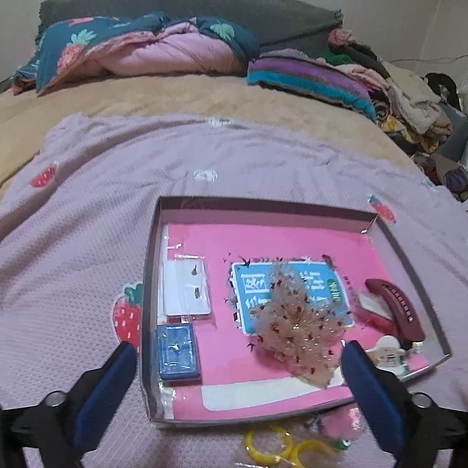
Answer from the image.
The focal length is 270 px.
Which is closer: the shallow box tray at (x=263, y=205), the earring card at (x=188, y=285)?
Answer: The earring card.
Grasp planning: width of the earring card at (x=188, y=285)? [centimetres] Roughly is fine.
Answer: 4 cm.
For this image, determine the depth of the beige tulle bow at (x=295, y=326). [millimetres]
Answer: 220 mm.
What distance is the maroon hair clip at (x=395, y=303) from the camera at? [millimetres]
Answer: 251 mm.
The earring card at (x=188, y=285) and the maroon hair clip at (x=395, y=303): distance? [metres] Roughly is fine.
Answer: 0.22 m.
